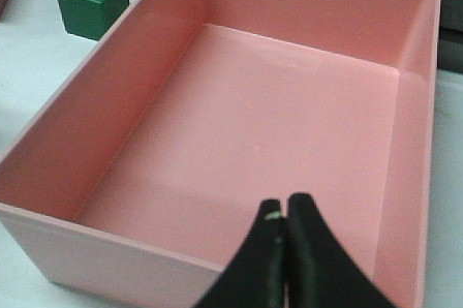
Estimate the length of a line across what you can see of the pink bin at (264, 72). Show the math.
True span ≈ 25.0 cm
Edge pixels: (36, 116), (430, 139)
Apparent span = √((430 - 36)² + (139 - 116)²) = 395 px
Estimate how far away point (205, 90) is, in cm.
48.0
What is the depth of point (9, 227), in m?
0.289
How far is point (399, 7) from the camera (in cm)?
48.8
